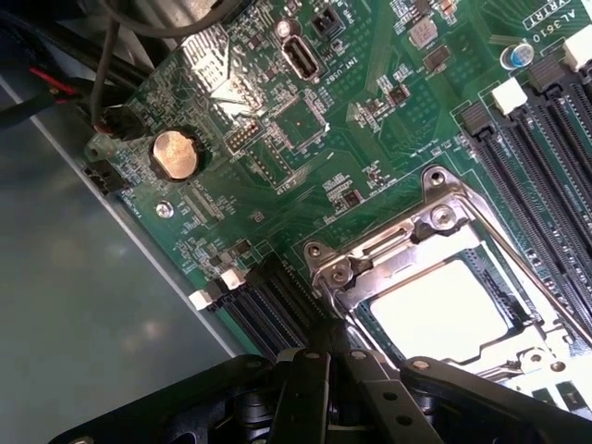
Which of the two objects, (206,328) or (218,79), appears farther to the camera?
(206,328)

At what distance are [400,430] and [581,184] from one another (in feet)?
0.336

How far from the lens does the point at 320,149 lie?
0.138 metres

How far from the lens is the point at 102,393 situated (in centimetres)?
12.1

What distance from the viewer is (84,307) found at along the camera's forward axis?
13.2cm

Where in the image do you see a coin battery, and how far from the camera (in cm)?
[173, 154], 14.7 cm

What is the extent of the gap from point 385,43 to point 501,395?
108 millimetres

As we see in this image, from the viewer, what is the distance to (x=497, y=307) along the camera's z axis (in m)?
0.137

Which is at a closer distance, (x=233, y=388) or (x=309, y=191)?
(x=233, y=388)

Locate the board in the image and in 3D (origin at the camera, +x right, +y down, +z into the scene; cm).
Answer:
[277,120], at (-0.7, -4.0, 13.8)

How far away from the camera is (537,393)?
0.153 meters

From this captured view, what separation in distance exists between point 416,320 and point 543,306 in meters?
0.047

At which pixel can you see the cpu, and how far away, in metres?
(443,311), 0.141 metres

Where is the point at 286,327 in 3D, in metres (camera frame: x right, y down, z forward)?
(-0.004, 0.047, 0.167)

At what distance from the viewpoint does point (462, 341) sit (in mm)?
145

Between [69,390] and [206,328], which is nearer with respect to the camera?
[69,390]

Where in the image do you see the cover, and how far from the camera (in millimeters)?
(370, 254), 141 millimeters

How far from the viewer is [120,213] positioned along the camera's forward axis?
6.51 inches

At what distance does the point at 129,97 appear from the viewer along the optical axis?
14.8 centimetres

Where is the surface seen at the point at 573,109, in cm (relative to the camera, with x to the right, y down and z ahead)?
(8.7, -3.6, 11.2)

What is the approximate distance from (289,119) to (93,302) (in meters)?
0.100
